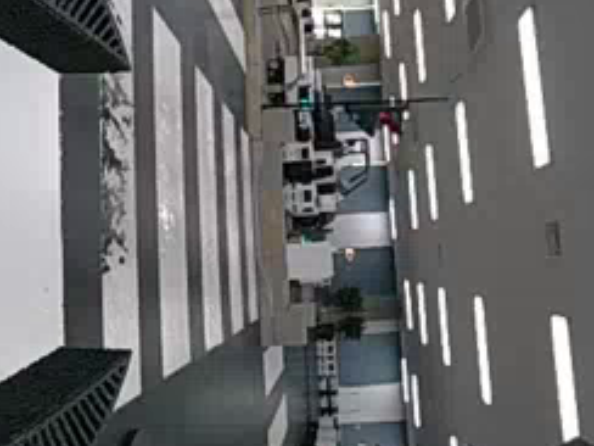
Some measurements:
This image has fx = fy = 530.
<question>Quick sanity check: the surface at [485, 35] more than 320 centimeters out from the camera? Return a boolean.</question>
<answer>true</answer>
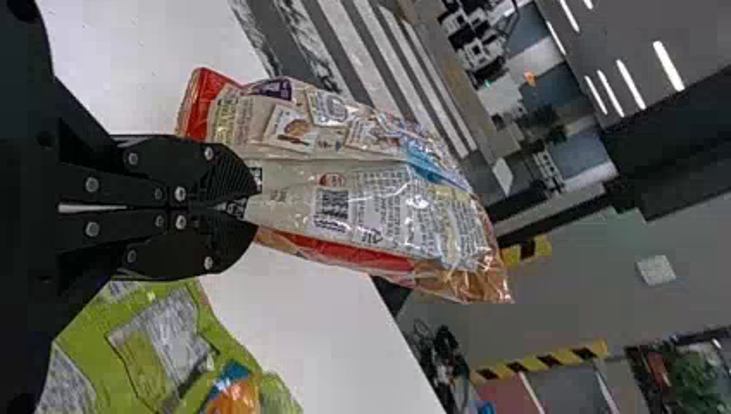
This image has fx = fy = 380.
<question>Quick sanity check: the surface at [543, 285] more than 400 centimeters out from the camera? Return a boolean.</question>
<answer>false</answer>
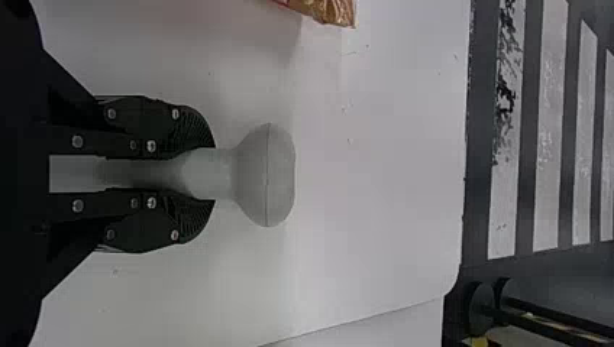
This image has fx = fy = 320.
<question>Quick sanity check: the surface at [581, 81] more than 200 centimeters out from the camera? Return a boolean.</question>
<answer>true</answer>
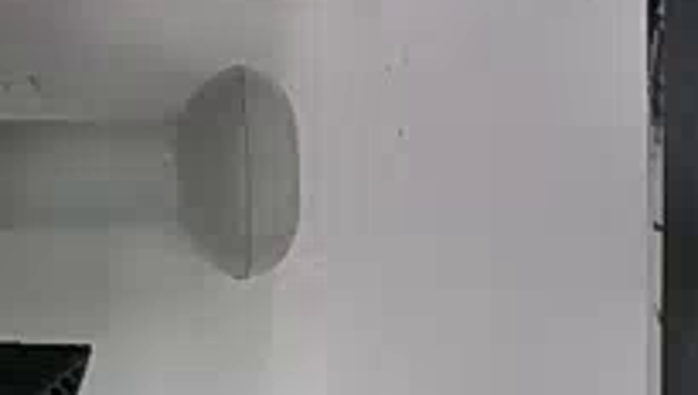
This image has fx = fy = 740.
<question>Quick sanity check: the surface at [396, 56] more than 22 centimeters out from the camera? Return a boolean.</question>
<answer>true</answer>
